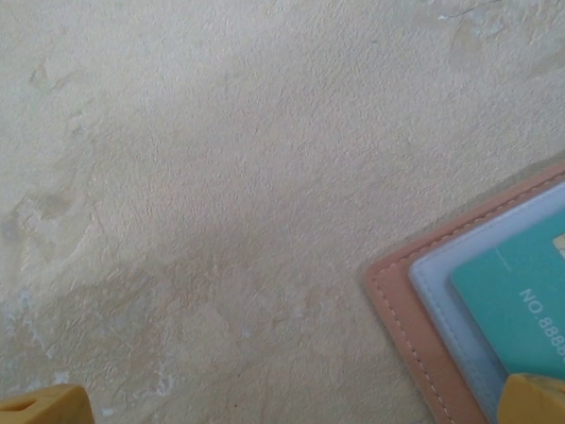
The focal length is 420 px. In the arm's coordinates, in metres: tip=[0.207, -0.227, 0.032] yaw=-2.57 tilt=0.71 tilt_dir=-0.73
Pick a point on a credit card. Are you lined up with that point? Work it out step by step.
Credit card: pixel (559, 302)
Spot straight below the gripper: (308, 388)
Gap right in the image ≈ 0.060 m
Gap up in the image ≈ 0.022 m
Image right, in the arm's axes = (cos(yaw), sin(yaw)) = (cos(-2.57), sin(-2.57)) = (-0.841, -0.541)
Image up, in the arm's axes = (-sin(yaw), cos(yaw)) = (0.541, -0.841)
Move = gap right × image right + gap up × image up = 0.060 × (-0.841, -0.541) + 0.022 × (0.541, -0.841) = (-0.039, -0.051) m
Goal = tip + move = (0.207, -0.227) + (-0.039, -0.051) = (0.168, -0.278) m
Distance to move = √((-0.039)² + (-0.051)²) = 0.064 m
Lined up (within 0.02 m)? 0.064 ≥ 0.02, so no
